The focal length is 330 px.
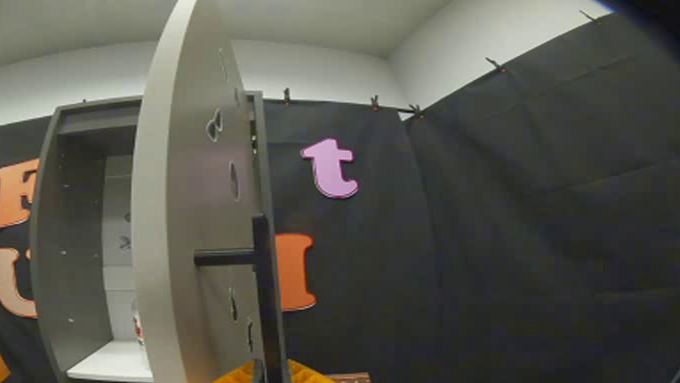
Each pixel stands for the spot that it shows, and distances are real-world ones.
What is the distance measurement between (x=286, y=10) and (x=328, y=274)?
205.0 cm

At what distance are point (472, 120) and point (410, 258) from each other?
65.2 centimetres

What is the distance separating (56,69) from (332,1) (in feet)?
6.673

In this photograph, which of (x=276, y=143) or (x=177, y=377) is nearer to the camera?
(x=177, y=377)

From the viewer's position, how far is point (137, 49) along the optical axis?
5.732 ft

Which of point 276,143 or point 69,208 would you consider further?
point 276,143

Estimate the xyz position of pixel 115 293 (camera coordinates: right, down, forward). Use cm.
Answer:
(-56.4, 28.2, 62.1)

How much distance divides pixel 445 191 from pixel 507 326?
2.026ft

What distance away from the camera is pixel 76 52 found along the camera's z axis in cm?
155.5

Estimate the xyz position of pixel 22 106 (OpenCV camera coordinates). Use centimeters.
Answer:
(-202.9, -81.1, 127.4)

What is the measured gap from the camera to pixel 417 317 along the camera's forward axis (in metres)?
1.108

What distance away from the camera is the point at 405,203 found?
4.108 feet

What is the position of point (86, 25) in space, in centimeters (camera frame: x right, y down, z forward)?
(-161.9, -147.4, 142.7)

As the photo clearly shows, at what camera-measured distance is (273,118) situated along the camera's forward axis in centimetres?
122.3

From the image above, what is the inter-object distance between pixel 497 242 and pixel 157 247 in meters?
1.104

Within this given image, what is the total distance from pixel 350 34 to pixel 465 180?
6.070 feet

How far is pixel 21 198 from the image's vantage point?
0.698m

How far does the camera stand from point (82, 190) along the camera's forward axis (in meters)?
0.549

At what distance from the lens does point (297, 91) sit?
2.155m

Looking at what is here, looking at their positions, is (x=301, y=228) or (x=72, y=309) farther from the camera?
(x=301, y=228)

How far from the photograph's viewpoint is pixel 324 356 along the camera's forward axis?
961 mm

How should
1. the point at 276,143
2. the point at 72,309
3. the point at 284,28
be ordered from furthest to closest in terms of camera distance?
the point at 284,28 > the point at 276,143 > the point at 72,309

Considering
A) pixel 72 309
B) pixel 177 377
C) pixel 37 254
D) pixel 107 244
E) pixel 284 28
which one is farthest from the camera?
pixel 284 28
